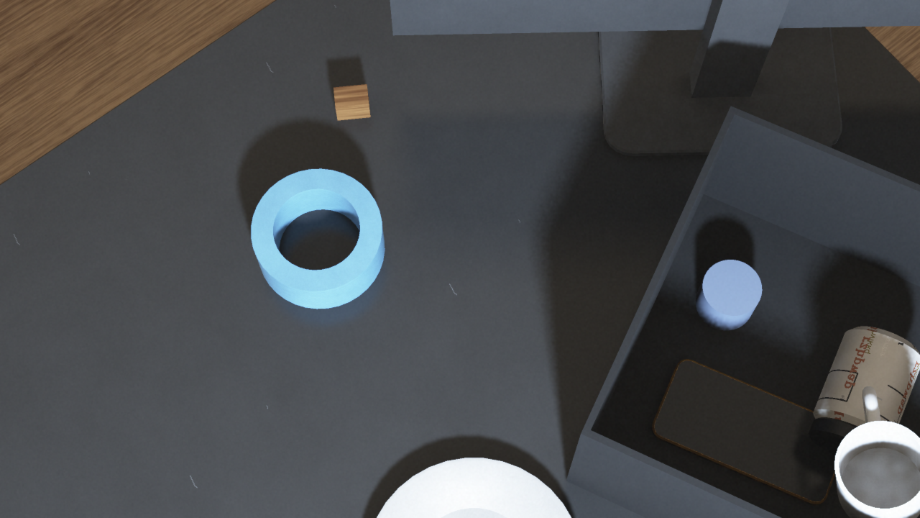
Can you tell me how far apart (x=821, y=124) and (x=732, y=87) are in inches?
3.56

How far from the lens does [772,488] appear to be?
128.7cm

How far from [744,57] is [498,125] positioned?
0.233 m

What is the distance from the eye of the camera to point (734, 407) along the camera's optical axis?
130.3 cm

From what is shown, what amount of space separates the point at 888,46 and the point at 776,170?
99.6 cm

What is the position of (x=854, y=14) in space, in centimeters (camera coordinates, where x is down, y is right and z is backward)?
(-21.3, 34.4, -131.8)

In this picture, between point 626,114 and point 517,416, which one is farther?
point 626,114

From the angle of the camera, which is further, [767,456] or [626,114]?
[626,114]

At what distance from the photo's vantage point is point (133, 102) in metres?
1.416

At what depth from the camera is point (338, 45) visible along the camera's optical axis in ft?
4.713

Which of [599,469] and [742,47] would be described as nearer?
[599,469]

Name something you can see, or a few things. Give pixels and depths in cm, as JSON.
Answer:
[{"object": "block", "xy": [351, 102], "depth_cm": 138.5}, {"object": "phone", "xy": [744, 432], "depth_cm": 129.5}]

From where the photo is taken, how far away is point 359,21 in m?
1.445

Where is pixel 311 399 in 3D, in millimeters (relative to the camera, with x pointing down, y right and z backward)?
(122, -129, -1317)

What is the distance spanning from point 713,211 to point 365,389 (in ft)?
1.160

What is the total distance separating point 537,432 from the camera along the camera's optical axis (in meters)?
1.307

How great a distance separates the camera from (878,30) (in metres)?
2.190

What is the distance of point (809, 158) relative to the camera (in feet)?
4.044
